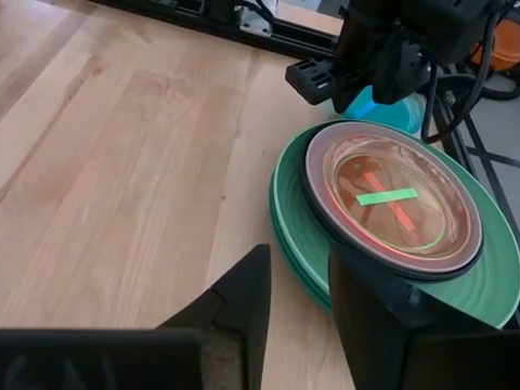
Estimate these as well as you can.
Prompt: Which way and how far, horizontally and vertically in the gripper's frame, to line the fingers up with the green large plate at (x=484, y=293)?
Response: 18.6 cm right, 13.3 cm down

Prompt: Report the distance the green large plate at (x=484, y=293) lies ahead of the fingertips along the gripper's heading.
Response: 16.4 cm

